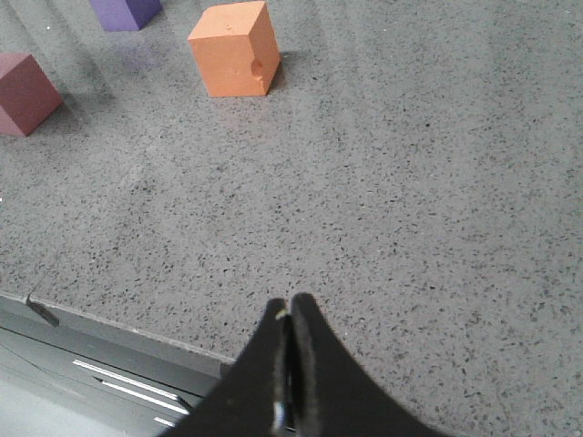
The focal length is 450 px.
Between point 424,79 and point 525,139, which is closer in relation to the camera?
point 525,139

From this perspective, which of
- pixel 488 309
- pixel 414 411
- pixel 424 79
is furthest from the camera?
pixel 424 79

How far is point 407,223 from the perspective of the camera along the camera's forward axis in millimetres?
293

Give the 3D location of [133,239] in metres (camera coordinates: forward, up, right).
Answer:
(0.337, -0.024, -0.116)

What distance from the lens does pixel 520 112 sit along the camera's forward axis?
0.339 meters

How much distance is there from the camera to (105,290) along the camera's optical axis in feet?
1.017

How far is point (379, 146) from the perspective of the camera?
0.347 meters

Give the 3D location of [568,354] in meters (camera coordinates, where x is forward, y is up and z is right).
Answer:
(0.221, -0.072, 0.137)

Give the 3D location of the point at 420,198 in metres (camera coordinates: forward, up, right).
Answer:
(0.304, 0.006, 0.089)

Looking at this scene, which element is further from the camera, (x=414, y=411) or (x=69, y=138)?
(x=69, y=138)

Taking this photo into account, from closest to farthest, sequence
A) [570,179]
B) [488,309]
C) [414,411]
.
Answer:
1. [414,411]
2. [488,309]
3. [570,179]

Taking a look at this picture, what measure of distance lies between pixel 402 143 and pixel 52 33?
21.60 inches

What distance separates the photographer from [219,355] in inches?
10.27

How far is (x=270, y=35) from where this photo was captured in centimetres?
42.9

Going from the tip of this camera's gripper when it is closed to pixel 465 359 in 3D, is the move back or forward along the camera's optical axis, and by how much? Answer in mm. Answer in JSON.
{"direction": "forward", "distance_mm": 114}

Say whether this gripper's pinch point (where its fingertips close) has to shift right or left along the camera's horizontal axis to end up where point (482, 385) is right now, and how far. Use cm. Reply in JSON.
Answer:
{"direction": "right", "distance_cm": 9.1}

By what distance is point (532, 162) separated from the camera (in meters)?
0.305

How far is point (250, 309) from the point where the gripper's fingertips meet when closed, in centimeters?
16.4

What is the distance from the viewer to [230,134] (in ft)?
1.304

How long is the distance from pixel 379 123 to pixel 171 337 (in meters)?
0.226

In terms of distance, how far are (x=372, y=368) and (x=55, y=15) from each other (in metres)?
0.705

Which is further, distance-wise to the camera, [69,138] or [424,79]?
[69,138]

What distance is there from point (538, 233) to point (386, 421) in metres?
0.246

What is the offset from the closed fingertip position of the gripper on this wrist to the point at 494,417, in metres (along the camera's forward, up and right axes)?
(0.094, -0.066, 0.093)

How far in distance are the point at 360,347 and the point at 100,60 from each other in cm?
47.7

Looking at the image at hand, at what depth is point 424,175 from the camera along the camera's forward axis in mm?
318

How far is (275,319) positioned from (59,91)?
20.27 inches
